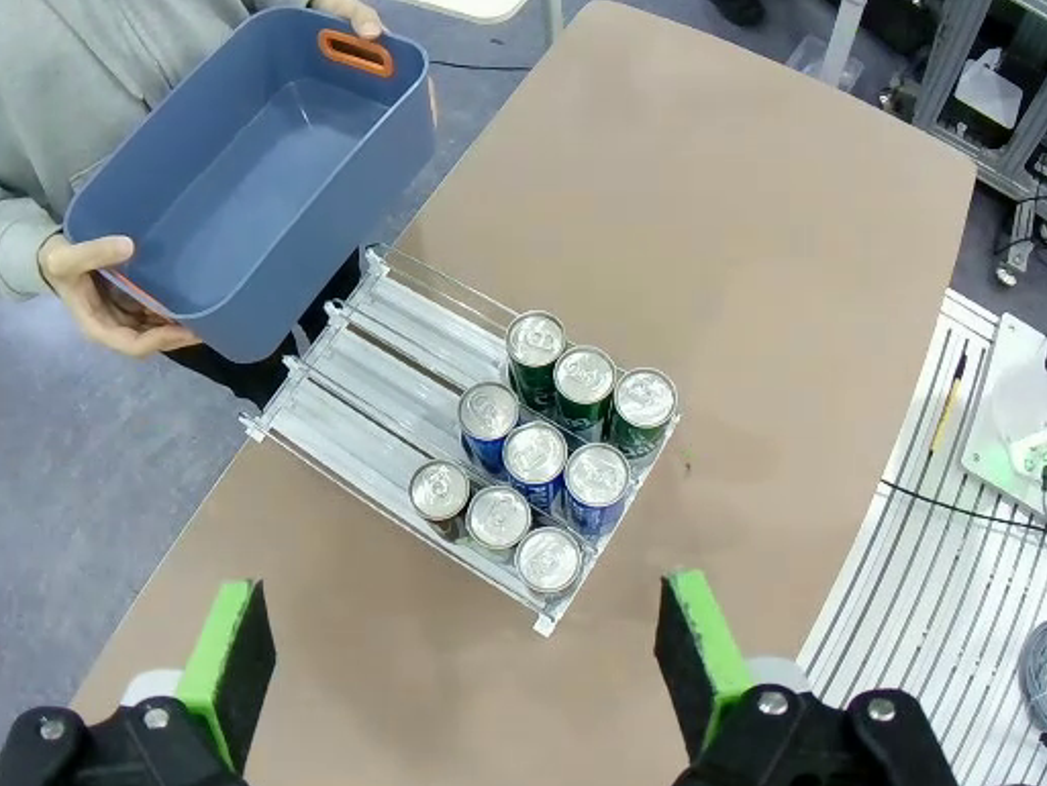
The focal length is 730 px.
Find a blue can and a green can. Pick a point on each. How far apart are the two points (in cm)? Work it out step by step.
Blue can: at (533, 448), depth ~ 57.8 cm
Green can: at (647, 395), depth ~ 58.3 cm
Difference across the image ~ 10.3 cm
Depth difference = 58.3 - 57.8 = 0.5 cm
Total distance = sqrt(difference across the image**2 + depth difference**2) = sqrt(10.3**2 + 0.5**2) = 10.3 cm
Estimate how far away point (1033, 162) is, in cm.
156.1
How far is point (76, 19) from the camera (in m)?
0.502
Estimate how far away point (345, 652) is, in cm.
66.7
